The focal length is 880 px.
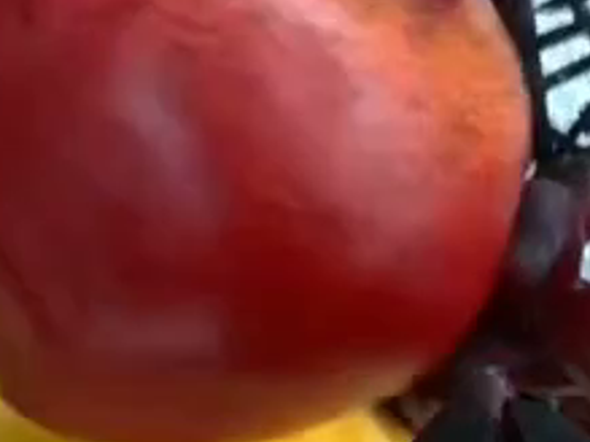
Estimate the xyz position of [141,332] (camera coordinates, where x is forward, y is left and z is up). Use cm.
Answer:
(10.7, 1.8, -1.3)

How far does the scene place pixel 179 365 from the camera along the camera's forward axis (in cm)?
10.9

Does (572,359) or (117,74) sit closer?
(117,74)

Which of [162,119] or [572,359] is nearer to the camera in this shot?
[162,119]

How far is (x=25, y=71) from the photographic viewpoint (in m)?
0.099

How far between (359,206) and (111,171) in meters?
0.027

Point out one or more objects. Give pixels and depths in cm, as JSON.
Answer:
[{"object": "red pomegranate", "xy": [192, 133], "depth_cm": 9.7}]

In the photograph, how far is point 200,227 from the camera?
3.93 inches

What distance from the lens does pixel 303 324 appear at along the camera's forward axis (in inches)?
4.17

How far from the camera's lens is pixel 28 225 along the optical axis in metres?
0.103

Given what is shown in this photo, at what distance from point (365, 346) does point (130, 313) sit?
2.9 centimetres

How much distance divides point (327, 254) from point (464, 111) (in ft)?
0.079

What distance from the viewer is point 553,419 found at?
9.1 cm

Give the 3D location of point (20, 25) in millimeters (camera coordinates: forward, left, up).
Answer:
(99, 28, 20)

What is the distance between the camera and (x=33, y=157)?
0.330 ft

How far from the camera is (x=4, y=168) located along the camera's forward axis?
0.335 ft

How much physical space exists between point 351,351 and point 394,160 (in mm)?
25
